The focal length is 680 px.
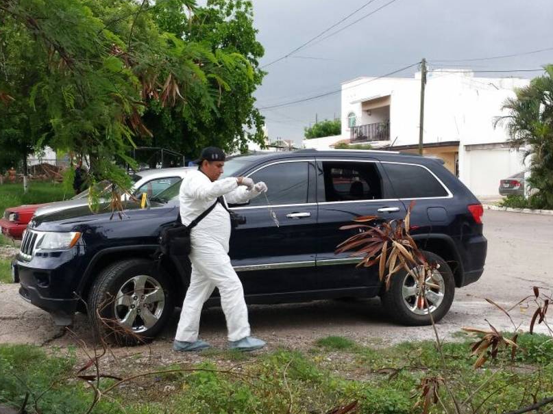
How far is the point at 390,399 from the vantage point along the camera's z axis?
4.27 meters

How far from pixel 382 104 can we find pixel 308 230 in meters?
43.1

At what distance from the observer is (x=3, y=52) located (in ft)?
15.1

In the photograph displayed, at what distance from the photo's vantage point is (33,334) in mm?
6489

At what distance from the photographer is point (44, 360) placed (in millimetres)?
5210

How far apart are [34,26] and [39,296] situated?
9.74ft

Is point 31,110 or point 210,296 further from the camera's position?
point 210,296

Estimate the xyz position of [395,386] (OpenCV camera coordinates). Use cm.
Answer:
(82, 124, 472)

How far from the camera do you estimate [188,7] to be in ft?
13.2

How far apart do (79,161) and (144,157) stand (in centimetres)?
1815

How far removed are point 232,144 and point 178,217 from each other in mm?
18486

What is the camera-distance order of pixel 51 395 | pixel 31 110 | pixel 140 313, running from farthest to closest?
pixel 140 313 → pixel 31 110 → pixel 51 395

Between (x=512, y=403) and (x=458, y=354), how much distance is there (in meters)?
1.11

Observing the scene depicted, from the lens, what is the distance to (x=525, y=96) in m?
24.4

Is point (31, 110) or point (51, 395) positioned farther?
point (31, 110)

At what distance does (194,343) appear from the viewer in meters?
5.84

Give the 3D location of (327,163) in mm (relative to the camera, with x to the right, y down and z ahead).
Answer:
(518, -448, 6996)

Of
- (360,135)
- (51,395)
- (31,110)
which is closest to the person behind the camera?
(51,395)

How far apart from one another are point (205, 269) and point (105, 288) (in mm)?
907

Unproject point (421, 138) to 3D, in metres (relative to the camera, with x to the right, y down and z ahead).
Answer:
(6.95, -3.29, 32.89)

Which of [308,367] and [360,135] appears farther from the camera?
[360,135]

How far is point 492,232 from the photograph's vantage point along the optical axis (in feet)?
59.3

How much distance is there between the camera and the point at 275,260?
6456 millimetres
